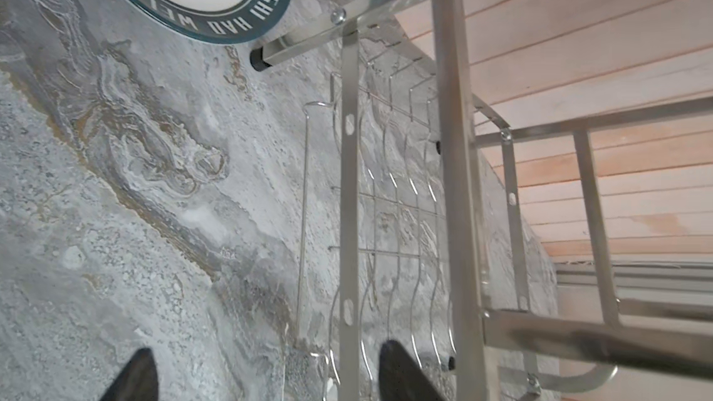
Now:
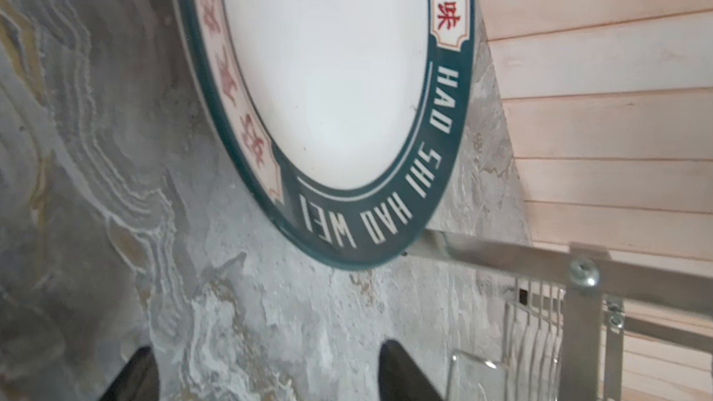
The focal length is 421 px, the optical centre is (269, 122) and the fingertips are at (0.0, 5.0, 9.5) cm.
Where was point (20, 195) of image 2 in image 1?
out of view
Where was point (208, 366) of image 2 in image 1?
[115, 94]
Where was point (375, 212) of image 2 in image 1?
[221, 23]
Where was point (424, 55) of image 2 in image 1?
out of view
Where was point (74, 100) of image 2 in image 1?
out of view
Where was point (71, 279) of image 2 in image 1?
[22, 25]
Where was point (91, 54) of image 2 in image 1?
out of view
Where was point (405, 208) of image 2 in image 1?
[246, 24]
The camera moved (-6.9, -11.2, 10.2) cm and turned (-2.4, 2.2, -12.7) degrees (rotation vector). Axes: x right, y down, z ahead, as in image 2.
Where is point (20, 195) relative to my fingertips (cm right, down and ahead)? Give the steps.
Same point in image 1: out of view, so can't triangulate
Depth by eye ≈ 8.7 cm
Right of the camera = (x − centre x) × depth / focal length = (20 − 269) × 8.7 / 421 = -5.1 cm
Down from the camera = (y − centre y) × depth / focal length = (195 − 122) × 8.7 / 421 = 1.5 cm
From the fingertips = (right, down, depth) − fingertips = (-5.1, 1.5, 8.7) − (0.0, 5.0, 9.5) = (-5.1, -3.5, -0.8) cm
Between the fingers? no
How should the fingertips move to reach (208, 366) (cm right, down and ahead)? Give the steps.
Same point in image 1: (115, 94)
Lens distortion: small
Without the rotation = (115, 94) rotated by (2.4, -2.2, 12.7) degrees = (108, 40)
Shift in y = 40 − 366 = -326 px
Pixels from centre = 40 − 122 = -82 px
Depth = (focal length × move down − pixels from centre × move ahead) / shift = (421 × (-11.2) − (-82) × 10.2) / (-326) = (-4715.2 − (-836.4)) / (-326) = -3878.8 / (-326) = 11.9 cm
Right of the camera ≈ -1.7 cm
Down from the camera ≈ 6.4 cm
From the fingertips = (right, down, depth) − fingertips = (-1.7, 6.4, 11.9) − (0.0, 5.0, 9.5) = (-1.7, 1.4, 2.4) cm
Between the fingers? no
